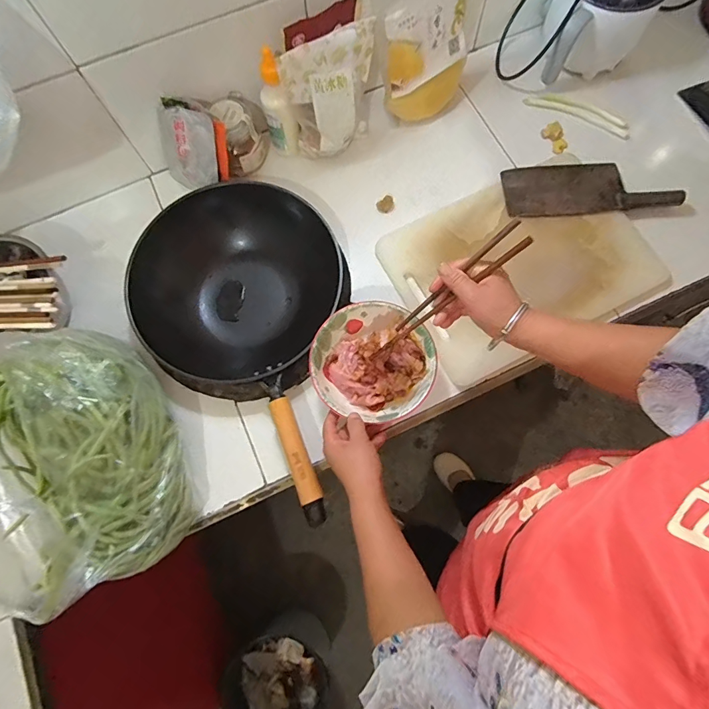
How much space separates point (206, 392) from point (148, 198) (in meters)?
0.380

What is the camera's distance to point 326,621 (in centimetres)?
123.0

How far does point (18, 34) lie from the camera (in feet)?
1.618

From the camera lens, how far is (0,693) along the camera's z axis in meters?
0.559

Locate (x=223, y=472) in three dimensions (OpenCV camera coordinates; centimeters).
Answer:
(-19.4, 17.5, 61.2)

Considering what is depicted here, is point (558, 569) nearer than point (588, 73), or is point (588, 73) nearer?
point (558, 569)

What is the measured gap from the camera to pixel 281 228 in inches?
25.37

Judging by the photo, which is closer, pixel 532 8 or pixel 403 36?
pixel 403 36

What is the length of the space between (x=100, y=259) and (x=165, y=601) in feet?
2.675

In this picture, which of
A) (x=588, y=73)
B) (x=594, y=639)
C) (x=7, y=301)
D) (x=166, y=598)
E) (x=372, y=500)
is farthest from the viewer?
(x=166, y=598)

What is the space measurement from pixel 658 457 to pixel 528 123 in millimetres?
681

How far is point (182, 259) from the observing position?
607 mm

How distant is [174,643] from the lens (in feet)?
3.217

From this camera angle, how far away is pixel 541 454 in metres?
1.325

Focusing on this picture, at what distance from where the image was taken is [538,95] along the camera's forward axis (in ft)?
2.450

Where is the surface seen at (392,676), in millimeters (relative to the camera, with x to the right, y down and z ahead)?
(30, 255, 327)

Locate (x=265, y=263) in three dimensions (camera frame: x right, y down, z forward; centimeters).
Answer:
(-15.6, -16.1, 72.5)

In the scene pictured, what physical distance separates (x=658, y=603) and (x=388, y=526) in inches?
10.70

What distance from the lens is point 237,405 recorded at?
632 mm

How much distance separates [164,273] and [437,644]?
56.0 cm

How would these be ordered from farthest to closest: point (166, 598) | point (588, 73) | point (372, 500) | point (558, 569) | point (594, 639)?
point (166, 598), point (588, 73), point (372, 500), point (558, 569), point (594, 639)

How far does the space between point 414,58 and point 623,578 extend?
73.9 cm
